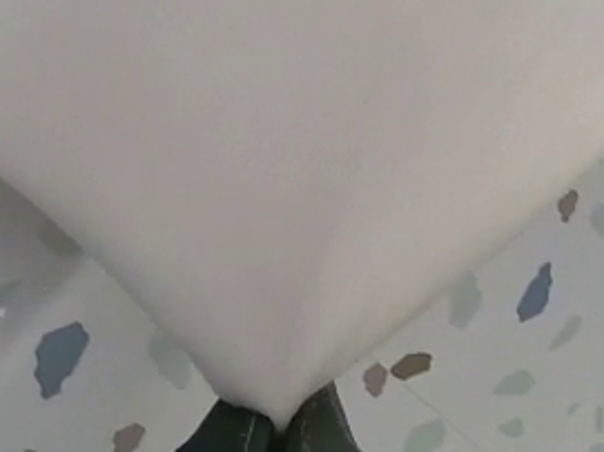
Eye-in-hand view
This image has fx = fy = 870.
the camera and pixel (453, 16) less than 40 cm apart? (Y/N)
Y
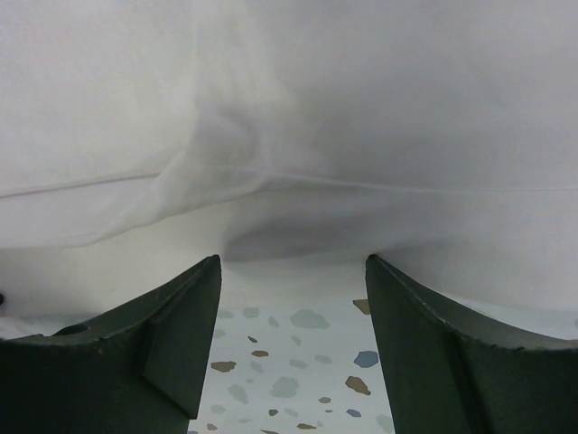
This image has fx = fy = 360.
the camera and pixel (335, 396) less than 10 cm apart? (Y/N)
N
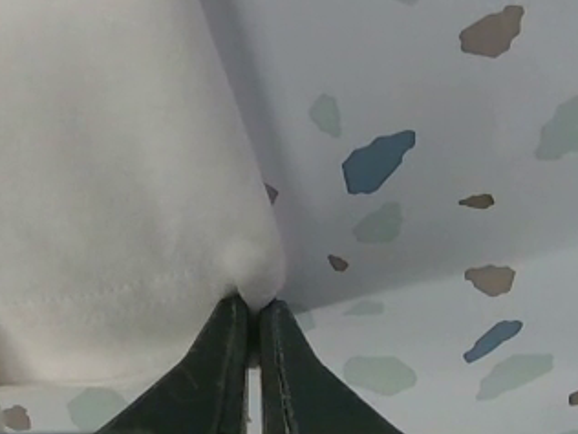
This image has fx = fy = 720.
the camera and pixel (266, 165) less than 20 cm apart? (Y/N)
Y
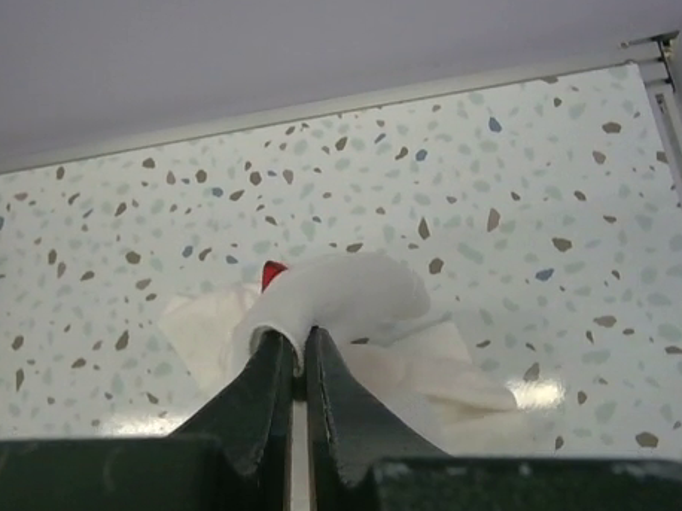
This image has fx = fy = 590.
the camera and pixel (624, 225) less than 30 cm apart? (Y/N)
N
